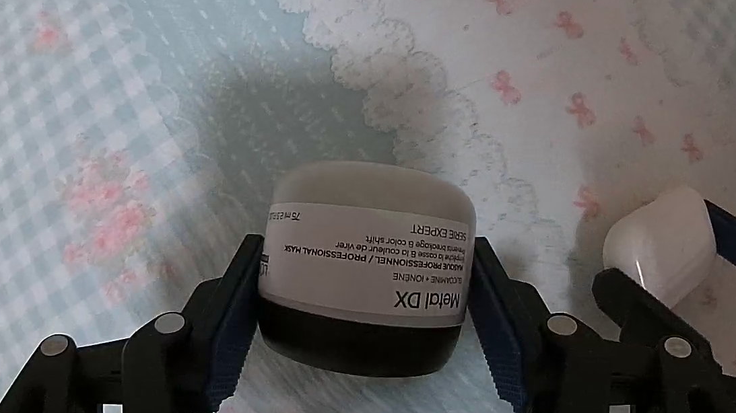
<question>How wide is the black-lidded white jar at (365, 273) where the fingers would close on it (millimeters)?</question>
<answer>53 mm</answer>
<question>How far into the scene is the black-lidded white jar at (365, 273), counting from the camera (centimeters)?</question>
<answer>9.1 cm</answer>
